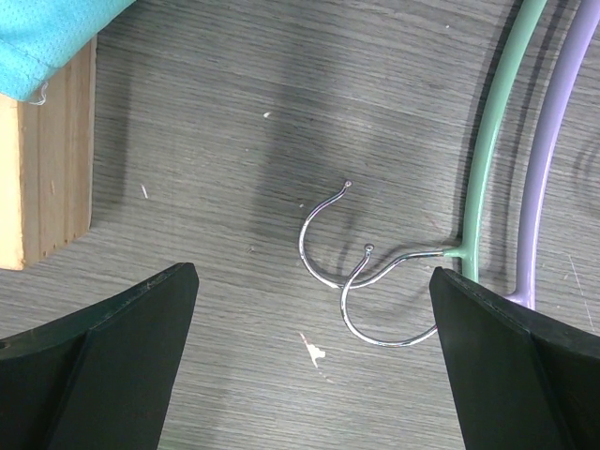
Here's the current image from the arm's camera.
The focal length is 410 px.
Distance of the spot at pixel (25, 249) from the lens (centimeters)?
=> I'd estimate 15.3 centimeters.
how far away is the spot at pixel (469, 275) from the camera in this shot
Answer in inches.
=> Roughly 7.9 inches.
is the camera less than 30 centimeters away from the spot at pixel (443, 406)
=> yes
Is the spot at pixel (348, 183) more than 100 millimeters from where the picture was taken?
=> yes
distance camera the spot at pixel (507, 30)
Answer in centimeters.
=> Around 17.4 centimeters.
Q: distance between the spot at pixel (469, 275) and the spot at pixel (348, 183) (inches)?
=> Around 3.1 inches, point to point.
